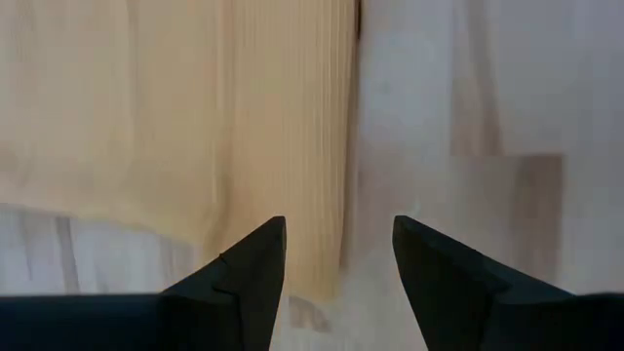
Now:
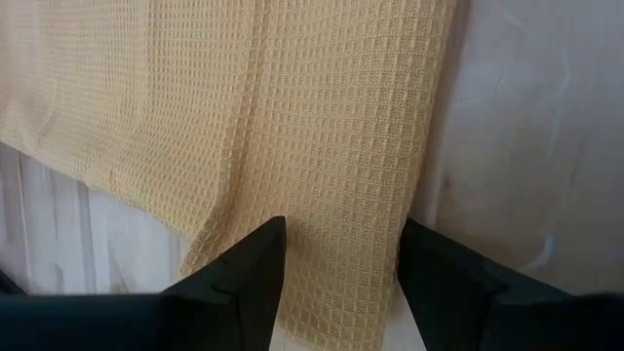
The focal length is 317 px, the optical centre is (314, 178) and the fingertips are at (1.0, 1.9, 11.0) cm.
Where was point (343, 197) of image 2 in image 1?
[304, 195]
